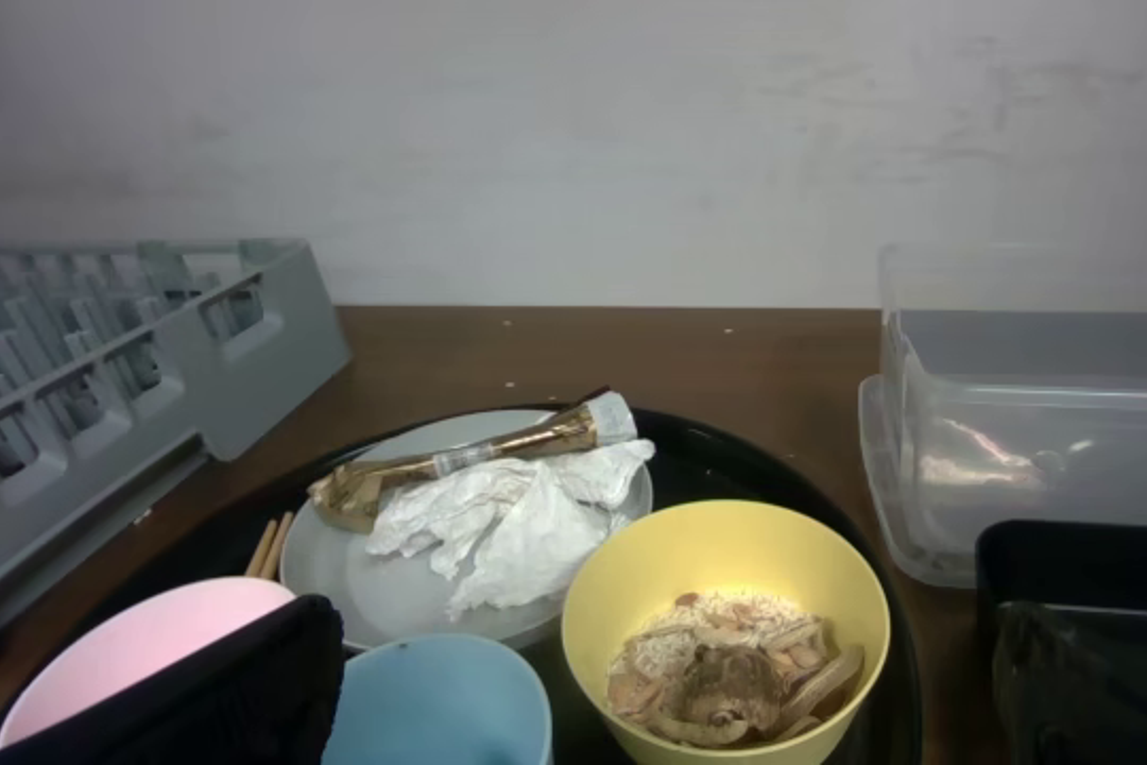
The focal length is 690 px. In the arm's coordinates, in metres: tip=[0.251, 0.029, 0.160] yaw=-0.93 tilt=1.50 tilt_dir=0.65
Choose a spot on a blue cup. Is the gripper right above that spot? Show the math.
Blue cup: pixel (442, 706)
Where the gripper would land: below the image
Gap right in the image: about -0.076 m
Gap up in the image: about 0.070 m
Image right, in the arm's axes = (cos(yaw), sin(yaw)) = (cos(-0.93), sin(-0.93)) = (0.598, -0.802)
Image up, in the arm's axes = (-sin(yaw), cos(yaw)) = (0.802, 0.598)
Move = gap right * image right + gap up * image up = -0.076 * (0.598, -0.802) + 0.070 * (0.802, 0.598) = (0.011, 0.103) m
Goal = tip + move = (0.251, 0.029) + (0.011, 0.103) = (0.262, 0.132) m
Distance to move = sqrt(0.011^2 + 0.103^2) = 0.104 m
Lined up (within 0.02 m)? 0.104 >= 0.02, so no
